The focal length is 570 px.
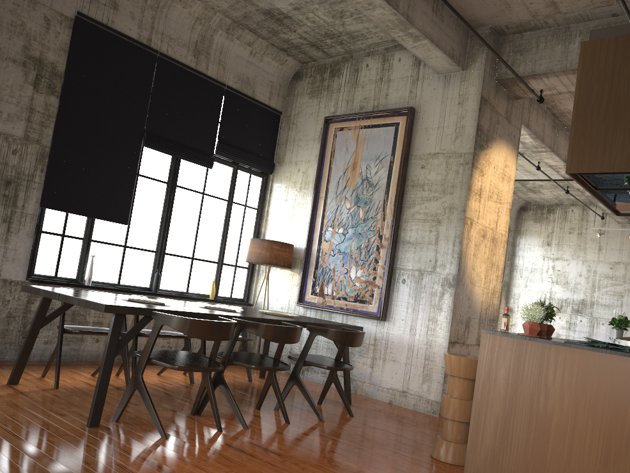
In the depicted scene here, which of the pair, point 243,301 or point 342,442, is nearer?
point 342,442

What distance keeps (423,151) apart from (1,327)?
19.4ft

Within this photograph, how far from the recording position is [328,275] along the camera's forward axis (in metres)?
8.74

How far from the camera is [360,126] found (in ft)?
29.0

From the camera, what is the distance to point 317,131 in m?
9.50

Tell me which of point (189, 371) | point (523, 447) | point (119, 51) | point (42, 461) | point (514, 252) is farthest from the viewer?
point (514, 252)

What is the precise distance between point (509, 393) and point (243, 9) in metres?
6.61

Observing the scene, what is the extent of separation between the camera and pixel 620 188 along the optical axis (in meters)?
4.51

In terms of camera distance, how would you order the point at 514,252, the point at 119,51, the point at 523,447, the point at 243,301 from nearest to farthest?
the point at 523,447 → the point at 119,51 → the point at 243,301 → the point at 514,252

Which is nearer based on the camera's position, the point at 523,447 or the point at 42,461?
the point at 42,461

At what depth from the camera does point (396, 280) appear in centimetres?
802

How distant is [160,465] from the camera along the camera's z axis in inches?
154

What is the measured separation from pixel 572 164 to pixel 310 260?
5.27m

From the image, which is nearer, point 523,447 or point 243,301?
point 523,447

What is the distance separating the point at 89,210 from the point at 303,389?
3722 millimetres

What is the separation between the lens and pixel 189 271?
8.83 meters

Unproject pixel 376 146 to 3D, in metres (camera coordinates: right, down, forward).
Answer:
(0.93, -1.36, 8.58)

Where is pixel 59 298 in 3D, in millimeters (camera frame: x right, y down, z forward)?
(-2312, 565, 5119)

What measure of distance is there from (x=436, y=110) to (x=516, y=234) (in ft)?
37.9

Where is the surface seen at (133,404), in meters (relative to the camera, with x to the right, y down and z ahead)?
(-1.78, 1.65, 5.51)

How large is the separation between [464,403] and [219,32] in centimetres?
659

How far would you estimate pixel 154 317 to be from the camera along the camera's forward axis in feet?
15.7

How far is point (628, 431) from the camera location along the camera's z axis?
364cm
